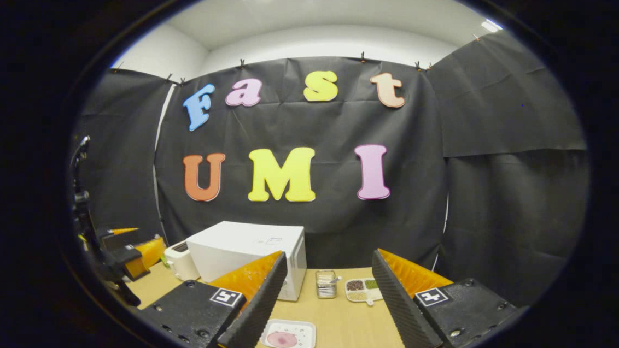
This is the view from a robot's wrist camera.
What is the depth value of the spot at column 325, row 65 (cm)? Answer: Around 81.4 centimetres
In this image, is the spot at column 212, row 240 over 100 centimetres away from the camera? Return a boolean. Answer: False
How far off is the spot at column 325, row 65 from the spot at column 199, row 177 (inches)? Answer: Around 38.5 inches
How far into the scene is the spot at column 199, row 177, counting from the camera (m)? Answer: Around 0.803 metres
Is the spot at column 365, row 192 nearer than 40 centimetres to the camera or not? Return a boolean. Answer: False
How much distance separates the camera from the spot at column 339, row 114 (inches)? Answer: Around 32.7 inches
